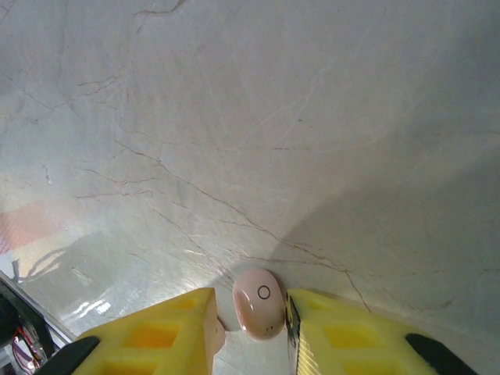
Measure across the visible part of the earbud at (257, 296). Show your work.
Real size ≈ 2.2 cm
Edges: (251, 268), (268, 338)
Size in the image = √((268 − 251)² + (338 − 268)²) = 72 px
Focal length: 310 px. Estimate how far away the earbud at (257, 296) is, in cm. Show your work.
Distance from the camera = focal length × real size ÷ size in the image = 310 × 2.2 ÷ 72 = 9.5 cm
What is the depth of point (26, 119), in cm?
18.4
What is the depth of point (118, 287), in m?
0.184
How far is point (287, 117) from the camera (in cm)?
7.9
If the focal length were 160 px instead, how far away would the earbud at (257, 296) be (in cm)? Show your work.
Distance from the camera = focal length × real size ÷ size in the image = 160 × 2.2 ÷ 72 = 4.9 cm
